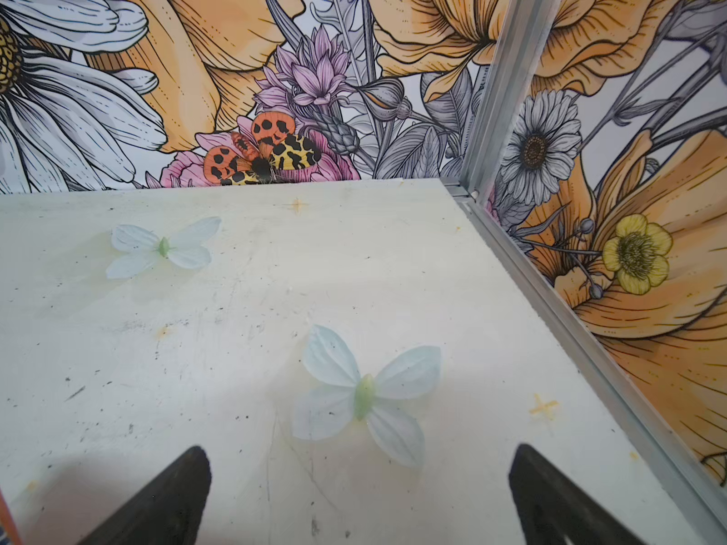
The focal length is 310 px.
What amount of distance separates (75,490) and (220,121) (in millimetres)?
355

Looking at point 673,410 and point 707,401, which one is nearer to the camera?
point 707,401

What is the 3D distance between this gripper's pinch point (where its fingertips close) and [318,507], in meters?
0.10

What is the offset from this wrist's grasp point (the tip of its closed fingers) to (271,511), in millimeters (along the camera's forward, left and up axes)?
(65, 46, -64)

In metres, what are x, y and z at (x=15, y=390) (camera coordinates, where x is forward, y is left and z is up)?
(0.191, 0.226, -0.071)

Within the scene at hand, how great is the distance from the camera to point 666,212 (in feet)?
0.83

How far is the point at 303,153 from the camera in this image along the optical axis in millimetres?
421

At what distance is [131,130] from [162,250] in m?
0.17

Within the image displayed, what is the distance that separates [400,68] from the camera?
0.38m

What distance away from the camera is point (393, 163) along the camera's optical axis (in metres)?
0.46

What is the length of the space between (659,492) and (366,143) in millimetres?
419

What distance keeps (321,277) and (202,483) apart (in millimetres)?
207

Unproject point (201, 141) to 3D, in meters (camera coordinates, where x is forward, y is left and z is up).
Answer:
(0.384, 0.202, 0.151)

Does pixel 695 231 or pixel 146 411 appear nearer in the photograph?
pixel 146 411

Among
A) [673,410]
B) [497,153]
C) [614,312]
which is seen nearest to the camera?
[673,410]

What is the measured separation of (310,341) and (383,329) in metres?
0.06

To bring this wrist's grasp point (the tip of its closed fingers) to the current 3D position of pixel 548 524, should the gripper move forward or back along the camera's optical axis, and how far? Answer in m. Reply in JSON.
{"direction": "back", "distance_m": 0.018}

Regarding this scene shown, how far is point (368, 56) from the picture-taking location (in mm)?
367

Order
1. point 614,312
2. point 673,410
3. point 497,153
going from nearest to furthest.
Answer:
point 673,410, point 614,312, point 497,153

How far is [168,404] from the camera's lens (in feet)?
0.63

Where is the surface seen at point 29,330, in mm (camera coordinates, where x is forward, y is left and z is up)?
(223, 251, -40)

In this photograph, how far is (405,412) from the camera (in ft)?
0.66

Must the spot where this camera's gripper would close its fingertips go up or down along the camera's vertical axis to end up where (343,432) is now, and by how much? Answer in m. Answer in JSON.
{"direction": "down", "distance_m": 0.039}

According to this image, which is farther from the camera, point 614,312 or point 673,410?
point 614,312

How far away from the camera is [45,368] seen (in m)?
0.20

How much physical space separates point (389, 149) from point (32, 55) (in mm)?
386

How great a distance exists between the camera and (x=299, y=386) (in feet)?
0.68
